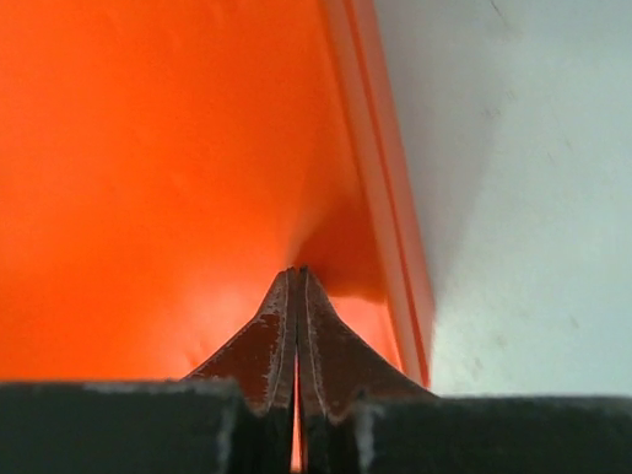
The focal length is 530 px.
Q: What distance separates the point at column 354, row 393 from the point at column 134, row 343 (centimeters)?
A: From the point at column 354, row 393 to the point at column 134, row 343 it is 13.1 cm.
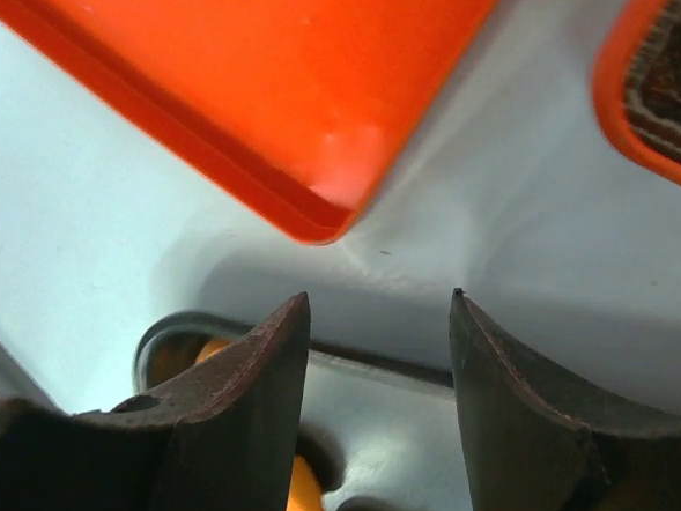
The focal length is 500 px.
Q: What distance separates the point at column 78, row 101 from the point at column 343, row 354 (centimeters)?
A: From the point at column 78, row 101 to the point at column 343, row 354 it is 13.6 cm.
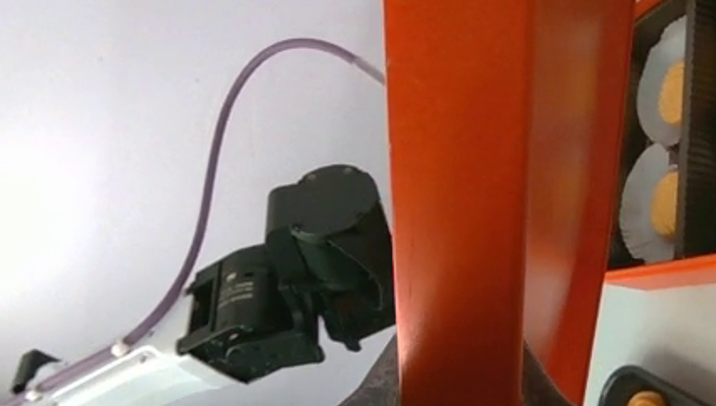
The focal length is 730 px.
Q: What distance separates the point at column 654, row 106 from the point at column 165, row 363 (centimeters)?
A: From the point at column 654, row 106 to the point at column 165, row 363 it is 38.1 cm.
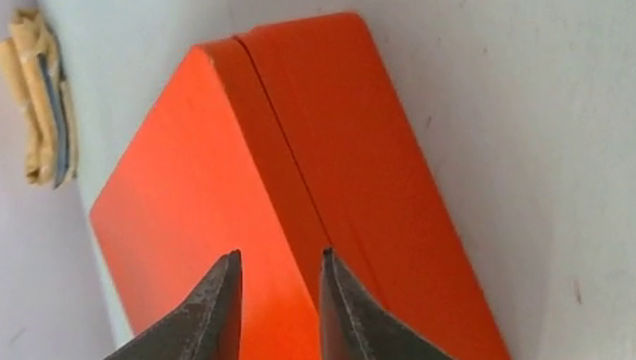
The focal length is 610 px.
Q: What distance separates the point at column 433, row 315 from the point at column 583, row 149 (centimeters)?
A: From the point at column 433, row 315 to the point at column 583, row 149 it is 8.5 cm.
